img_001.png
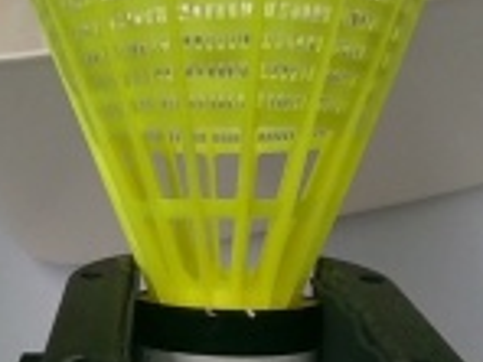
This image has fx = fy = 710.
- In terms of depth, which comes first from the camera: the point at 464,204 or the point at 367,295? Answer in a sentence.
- That would be the point at 367,295.
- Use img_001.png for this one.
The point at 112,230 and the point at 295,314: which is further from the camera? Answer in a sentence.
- The farther one is the point at 112,230.
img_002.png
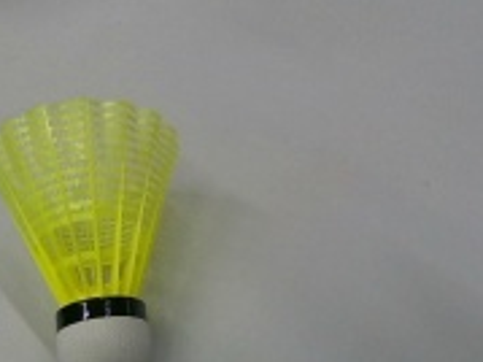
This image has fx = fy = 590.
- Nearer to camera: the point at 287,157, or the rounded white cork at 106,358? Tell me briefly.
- The rounded white cork at 106,358, I think.
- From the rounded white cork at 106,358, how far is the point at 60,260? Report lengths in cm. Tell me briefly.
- Straight line: 3.1 centimeters.
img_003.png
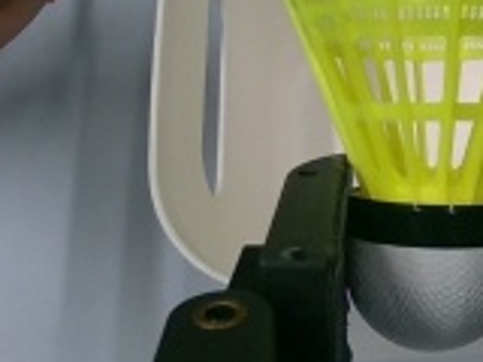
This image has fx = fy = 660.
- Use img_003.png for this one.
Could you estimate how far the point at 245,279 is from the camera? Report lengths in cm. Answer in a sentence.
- It's roughly 8.0 centimeters from the lens.
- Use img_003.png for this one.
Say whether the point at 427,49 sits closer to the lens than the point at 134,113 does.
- yes
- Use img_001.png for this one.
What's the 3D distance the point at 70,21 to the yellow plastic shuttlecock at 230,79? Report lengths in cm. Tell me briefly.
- Estimated: 1.7 centimeters.
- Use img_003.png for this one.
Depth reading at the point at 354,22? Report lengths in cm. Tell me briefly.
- Looks like 7.6 centimeters.
